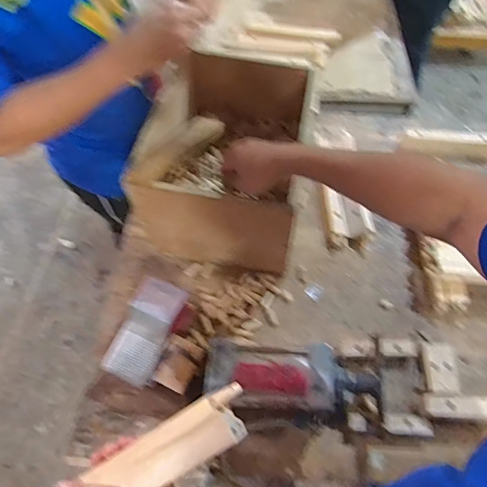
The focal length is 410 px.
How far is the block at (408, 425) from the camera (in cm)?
65.4
